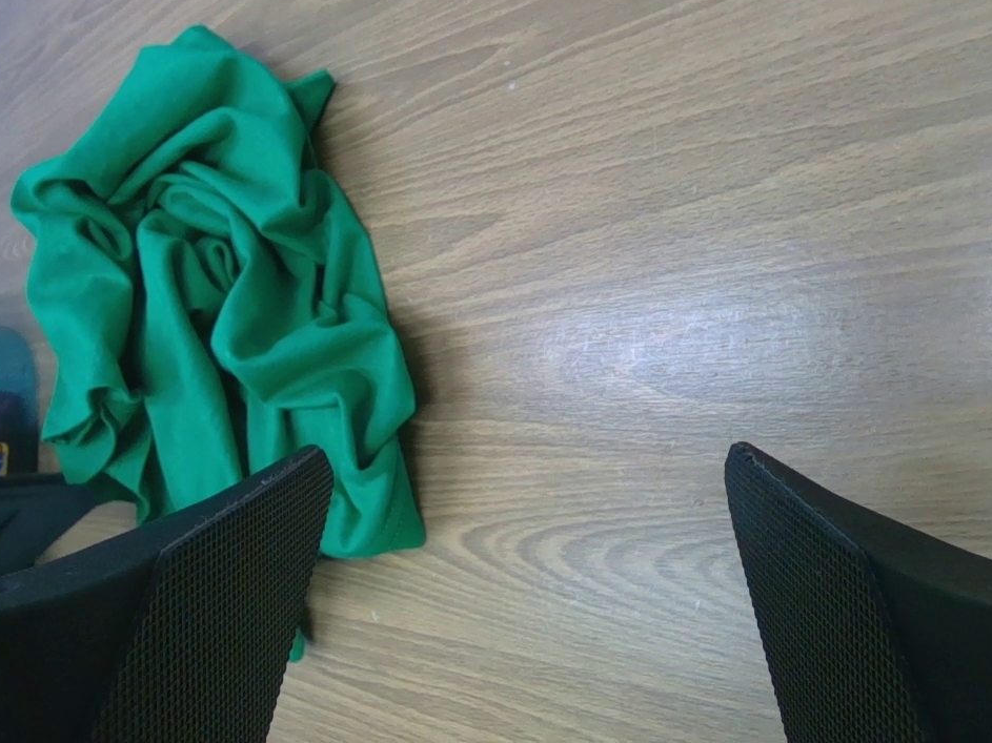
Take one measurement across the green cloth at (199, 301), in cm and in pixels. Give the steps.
Physical size ≈ 16.6 cm
Endpoints: (40, 324), (379, 277)
Size in pixels = sqrt((379 - 40)^2 + (324 - 277)^2) = 342 px
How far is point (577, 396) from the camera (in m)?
0.262
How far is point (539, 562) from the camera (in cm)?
27.0
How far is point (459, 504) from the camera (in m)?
0.295
